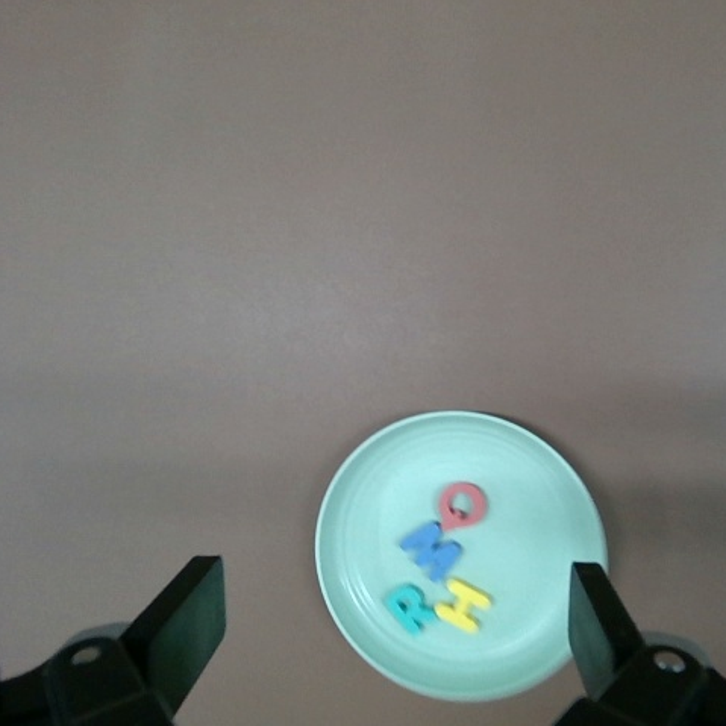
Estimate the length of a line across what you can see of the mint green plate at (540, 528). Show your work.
Real span ~ 19.9 cm
Edge pixels: (404, 685), (508, 421)
Span in the image = sqrt((508 - 404)**2 + (685 - 421)**2) = 284 px
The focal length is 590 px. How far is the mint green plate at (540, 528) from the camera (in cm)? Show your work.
Distance = focal length * real span / span in the image = 590 * 19.9 / 284 = 41.3 cm
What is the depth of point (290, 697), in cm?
44.7
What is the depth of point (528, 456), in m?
0.410
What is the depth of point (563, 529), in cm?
40.8
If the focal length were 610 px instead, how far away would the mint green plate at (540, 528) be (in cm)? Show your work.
Distance = focal length * real span / span in the image = 610 * 19.9 / 284 = 42.7 cm
